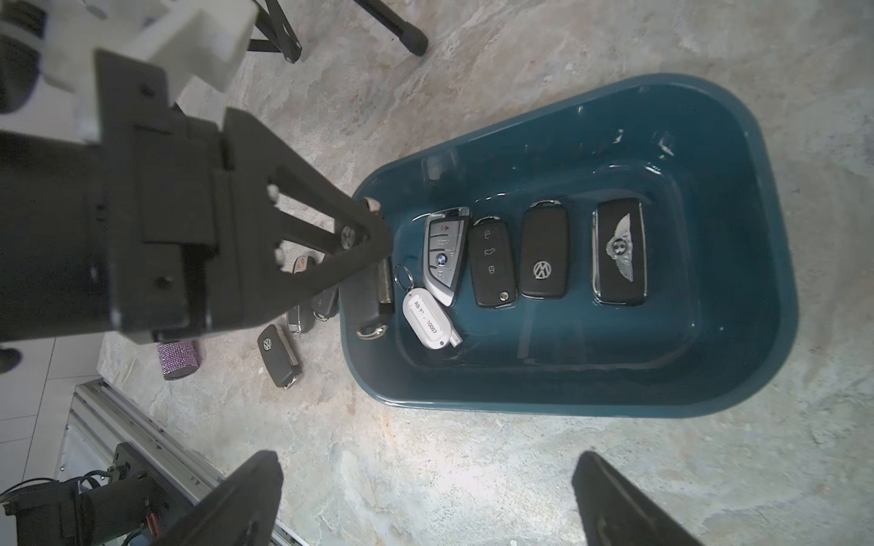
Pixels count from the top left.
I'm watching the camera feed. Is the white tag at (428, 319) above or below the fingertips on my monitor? Above
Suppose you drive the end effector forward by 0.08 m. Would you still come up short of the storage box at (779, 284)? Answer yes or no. No
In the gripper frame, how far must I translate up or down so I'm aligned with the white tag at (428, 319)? 5.3 cm down
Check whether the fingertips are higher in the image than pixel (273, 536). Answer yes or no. Yes
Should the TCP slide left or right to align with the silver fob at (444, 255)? Right
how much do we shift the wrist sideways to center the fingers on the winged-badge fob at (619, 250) 12.4 cm right
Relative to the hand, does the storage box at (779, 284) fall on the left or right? Right
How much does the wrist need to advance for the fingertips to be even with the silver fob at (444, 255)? 18.0 cm
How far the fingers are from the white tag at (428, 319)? 16.7 cm
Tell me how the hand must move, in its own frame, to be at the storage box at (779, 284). 15.0 cm right, 3.0 cm up and 5.5 cm forward
